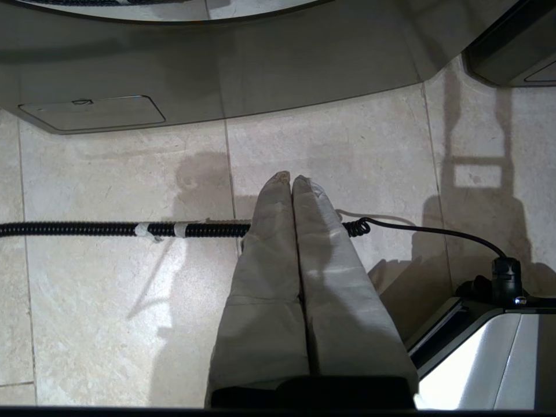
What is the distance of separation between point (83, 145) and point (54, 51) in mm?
278

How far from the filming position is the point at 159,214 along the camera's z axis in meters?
0.591

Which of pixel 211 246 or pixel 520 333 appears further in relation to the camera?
pixel 211 246

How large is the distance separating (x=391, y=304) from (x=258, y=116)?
0.368 m

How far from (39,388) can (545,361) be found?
26.08 inches

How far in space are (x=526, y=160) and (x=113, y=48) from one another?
635 mm

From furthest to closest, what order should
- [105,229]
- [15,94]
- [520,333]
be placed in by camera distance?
[105,229] → [15,94] → [520,333]

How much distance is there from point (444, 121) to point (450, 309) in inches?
14.05

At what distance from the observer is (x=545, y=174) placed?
642 millimetres

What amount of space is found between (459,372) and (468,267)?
11.86 inches

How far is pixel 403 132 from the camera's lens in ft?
2.067

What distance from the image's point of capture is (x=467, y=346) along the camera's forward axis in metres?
0.359

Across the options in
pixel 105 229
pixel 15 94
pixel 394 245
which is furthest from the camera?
pixel 394 245

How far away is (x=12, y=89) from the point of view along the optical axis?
396 mm

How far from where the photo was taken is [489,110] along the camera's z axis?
64.3 cm

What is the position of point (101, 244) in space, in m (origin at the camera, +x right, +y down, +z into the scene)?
(-0.279, 0.057, 0.582)

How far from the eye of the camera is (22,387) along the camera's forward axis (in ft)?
1.834

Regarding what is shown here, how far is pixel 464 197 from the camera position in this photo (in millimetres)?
629

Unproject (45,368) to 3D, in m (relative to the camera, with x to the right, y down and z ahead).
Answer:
(-0.361, 0.248, 0.564)

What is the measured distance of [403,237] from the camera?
2.025 feet

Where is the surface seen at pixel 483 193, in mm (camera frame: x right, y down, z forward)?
(331, -25, 632)

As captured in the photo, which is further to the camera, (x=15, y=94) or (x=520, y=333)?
(x=15, y=94)

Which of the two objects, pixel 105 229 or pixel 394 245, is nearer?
pixel 105 229
